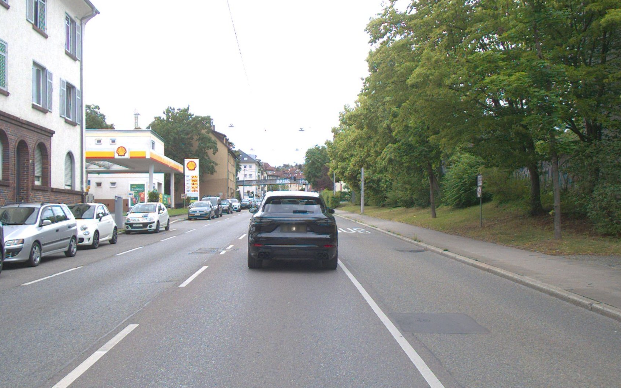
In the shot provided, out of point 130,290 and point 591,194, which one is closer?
point 130,290

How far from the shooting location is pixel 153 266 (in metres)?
13.6

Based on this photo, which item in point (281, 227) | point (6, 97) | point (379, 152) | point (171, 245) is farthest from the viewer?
point (379, 152)

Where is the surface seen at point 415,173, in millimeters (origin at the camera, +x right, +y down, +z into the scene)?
(7032, -1302, 39620)

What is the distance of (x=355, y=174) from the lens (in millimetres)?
57629

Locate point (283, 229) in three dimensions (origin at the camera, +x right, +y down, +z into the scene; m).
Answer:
(-0.54, 0.67, 11.63)

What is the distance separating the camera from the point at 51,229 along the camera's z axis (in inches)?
602

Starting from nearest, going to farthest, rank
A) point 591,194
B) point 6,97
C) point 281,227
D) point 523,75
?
1. point 281,227
2. point 523,75
3. point 591,194
4. point 6,97

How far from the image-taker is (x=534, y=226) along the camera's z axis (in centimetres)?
2054

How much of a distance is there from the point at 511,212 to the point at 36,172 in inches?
785

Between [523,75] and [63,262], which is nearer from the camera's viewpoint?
[63,262]

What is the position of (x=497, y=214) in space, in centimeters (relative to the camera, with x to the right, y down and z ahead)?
(820, 88, 2595)

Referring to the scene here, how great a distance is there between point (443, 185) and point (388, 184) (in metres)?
17.5

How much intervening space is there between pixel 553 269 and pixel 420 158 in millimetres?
18520

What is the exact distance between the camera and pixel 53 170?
2606 cm

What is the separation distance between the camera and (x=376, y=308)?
8444mm

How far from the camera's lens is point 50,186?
2536cm

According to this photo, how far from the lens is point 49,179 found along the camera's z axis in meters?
25.4

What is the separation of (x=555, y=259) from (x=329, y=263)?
5.37 metres

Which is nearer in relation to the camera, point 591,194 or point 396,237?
point 591,194

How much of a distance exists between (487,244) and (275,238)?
343 inches

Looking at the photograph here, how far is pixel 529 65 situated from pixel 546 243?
185 inches

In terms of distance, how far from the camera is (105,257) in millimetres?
16533
